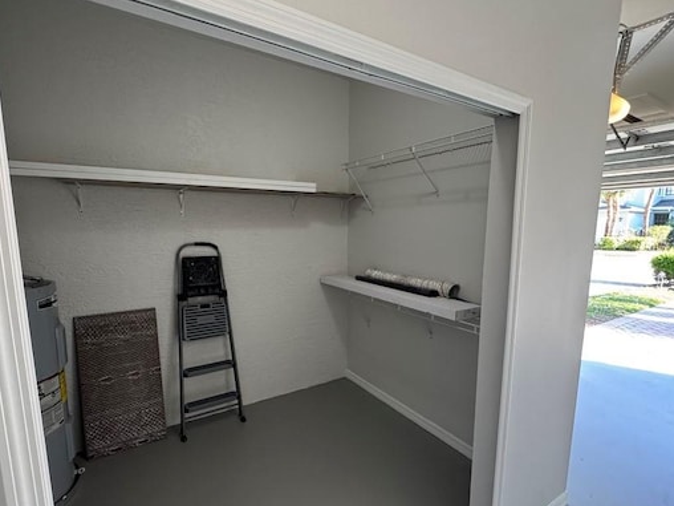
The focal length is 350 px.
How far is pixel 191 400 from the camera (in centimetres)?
267

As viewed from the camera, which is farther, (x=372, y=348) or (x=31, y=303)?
(x=372, y=348)

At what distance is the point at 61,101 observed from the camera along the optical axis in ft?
7.04

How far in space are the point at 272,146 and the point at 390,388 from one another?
7.49ft

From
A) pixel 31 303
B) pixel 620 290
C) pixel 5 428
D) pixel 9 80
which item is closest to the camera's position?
pixel 5 428

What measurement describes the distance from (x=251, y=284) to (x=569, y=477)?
2.59 metres

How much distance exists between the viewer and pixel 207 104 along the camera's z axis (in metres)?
2.61

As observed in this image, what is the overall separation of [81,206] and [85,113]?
58 centimetres

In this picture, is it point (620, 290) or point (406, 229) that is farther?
point (620, 290)

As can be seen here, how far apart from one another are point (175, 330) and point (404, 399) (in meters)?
1.92

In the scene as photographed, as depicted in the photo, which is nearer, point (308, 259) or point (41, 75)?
point (41, 75)

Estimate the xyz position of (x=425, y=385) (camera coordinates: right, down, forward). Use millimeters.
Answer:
(682, 1036, 2633)

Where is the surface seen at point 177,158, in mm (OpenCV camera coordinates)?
(-1150, -666, 2510)

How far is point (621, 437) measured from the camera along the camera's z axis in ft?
8.52

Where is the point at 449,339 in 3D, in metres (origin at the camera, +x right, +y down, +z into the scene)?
(0.79, 0.62, 2.44)

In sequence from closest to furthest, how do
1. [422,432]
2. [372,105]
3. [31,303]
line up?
[31,303] < [422,432] < [372,105]

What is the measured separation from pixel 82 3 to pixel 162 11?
2218 millimetres

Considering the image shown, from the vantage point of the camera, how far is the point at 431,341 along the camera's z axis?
257cm

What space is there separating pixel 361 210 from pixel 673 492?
2.80 meters

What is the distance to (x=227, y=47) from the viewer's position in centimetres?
268

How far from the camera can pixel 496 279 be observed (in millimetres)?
1478

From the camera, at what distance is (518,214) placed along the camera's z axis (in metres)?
1.39

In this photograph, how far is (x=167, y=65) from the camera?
246 centimetres
